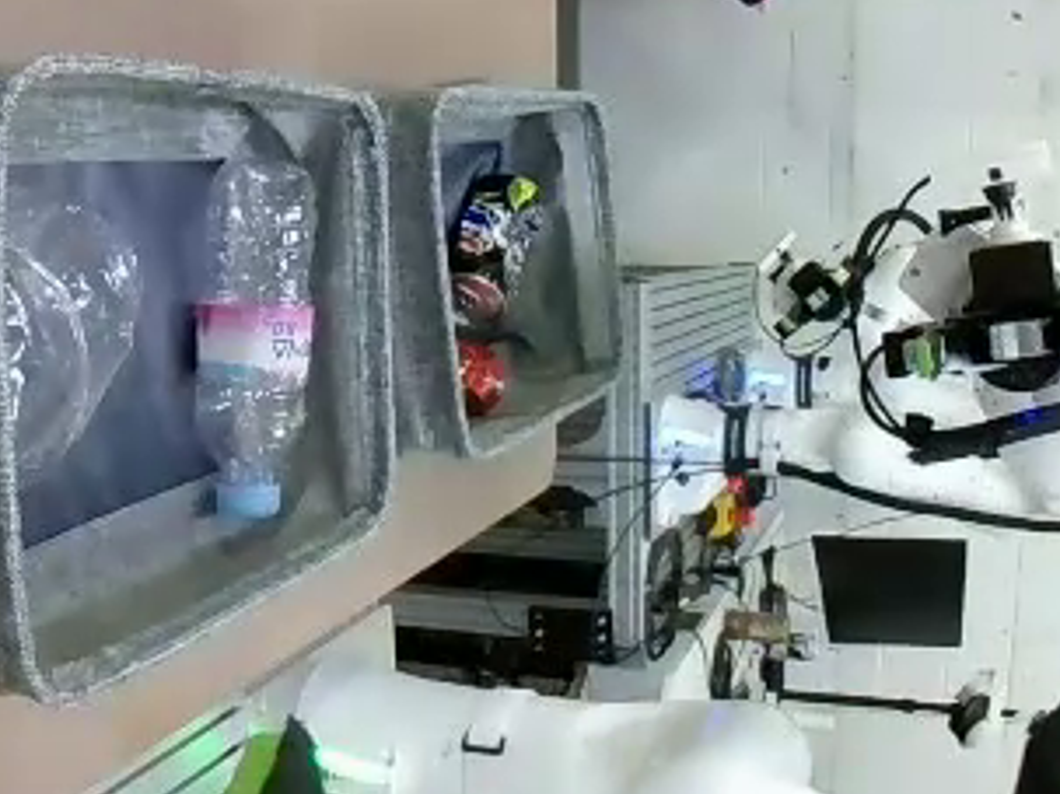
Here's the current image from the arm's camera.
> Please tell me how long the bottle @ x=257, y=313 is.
18 cm
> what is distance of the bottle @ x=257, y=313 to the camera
61 cm
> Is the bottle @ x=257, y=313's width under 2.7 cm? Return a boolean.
false
